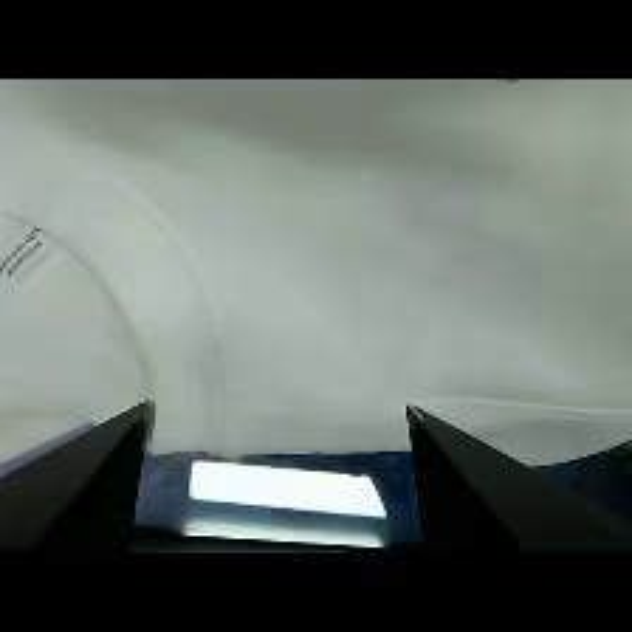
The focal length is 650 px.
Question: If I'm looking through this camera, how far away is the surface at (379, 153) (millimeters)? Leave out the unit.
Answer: 226

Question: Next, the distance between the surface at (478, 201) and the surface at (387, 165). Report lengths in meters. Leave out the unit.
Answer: 0.035

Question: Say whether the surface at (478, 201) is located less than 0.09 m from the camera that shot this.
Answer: no

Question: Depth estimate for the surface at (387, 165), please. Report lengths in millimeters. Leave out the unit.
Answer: 227

